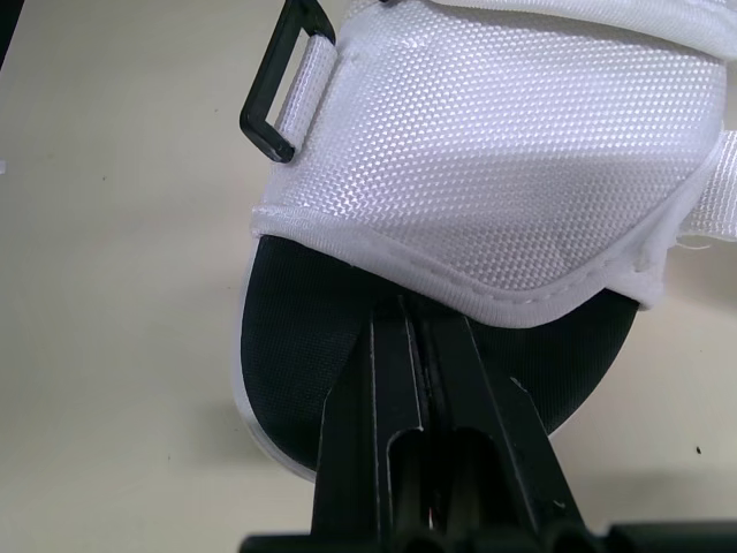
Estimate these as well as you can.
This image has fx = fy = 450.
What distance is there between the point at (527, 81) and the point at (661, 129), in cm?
3.0 cm
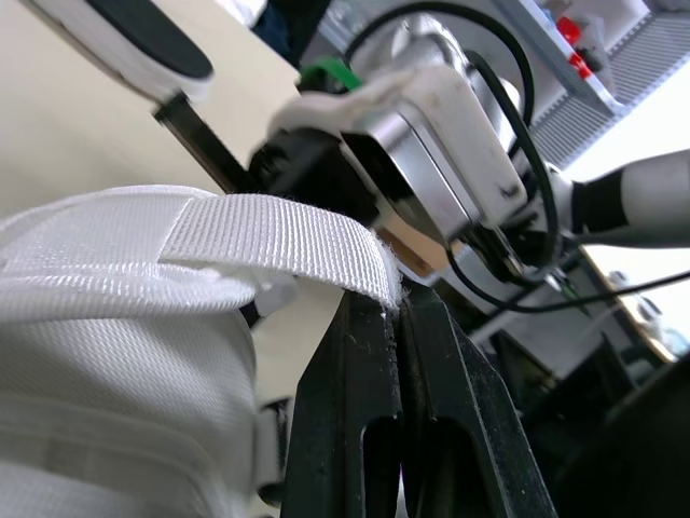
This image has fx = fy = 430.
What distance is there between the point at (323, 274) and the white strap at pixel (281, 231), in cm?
1.2 cm
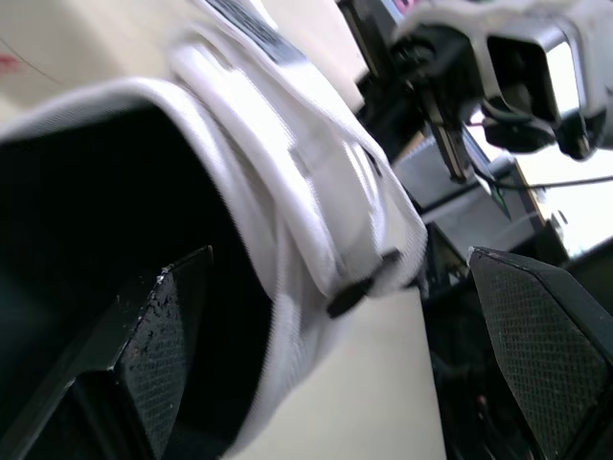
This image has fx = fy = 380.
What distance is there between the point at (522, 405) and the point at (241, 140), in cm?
8.4 cm
